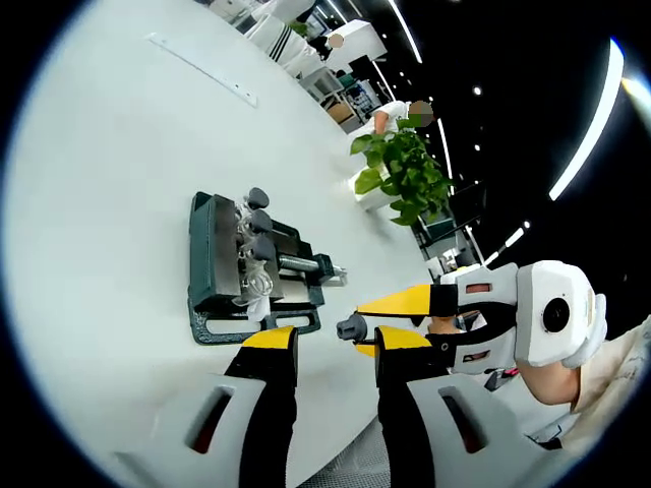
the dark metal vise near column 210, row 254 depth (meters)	0.13
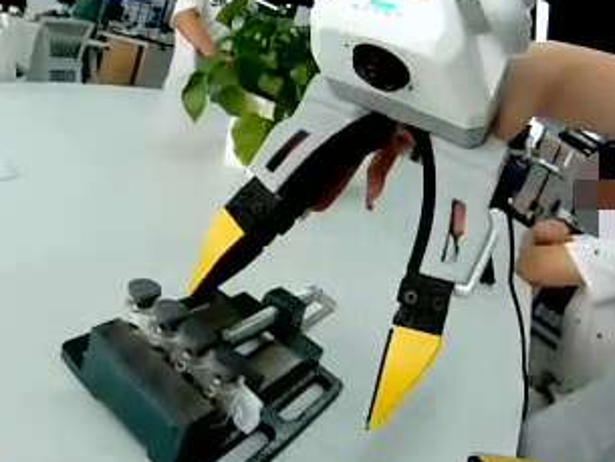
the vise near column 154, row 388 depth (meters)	0.18
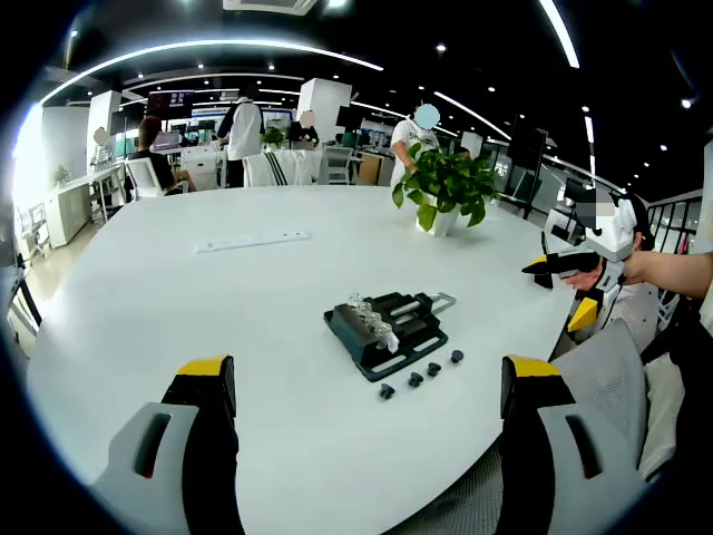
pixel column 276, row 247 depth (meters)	0.55
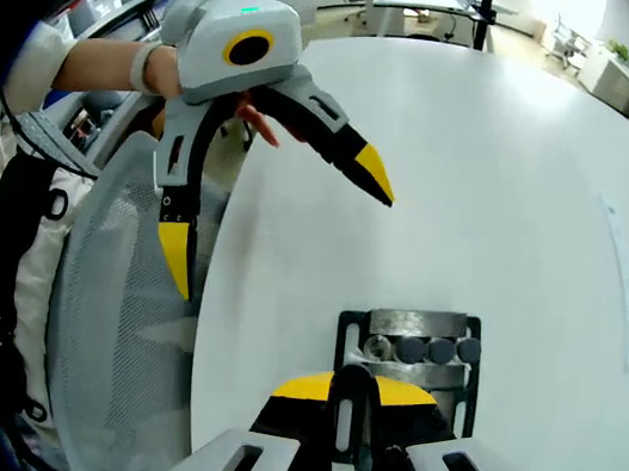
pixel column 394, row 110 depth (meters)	0.33
